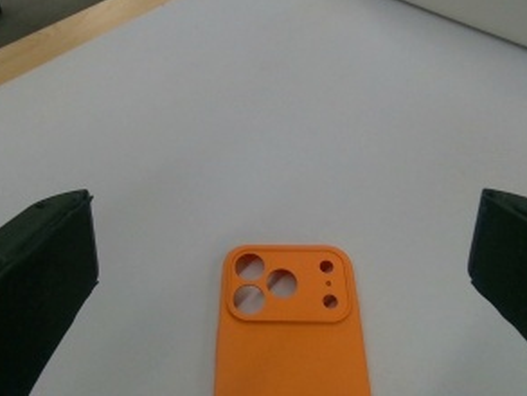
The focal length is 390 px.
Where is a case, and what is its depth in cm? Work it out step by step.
Location: (292, 332)
Endpoints: (220, 320), (360, 320)
Apparent size = 360 - 220 = 140 px
Real size ≈ 7.4 cm
Depth = focal length · real size / apparent size = 390 · 7.4 / 140 = 20.6 cm
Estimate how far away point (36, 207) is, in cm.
7.9
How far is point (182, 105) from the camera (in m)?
0.33
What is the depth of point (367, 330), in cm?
21.2
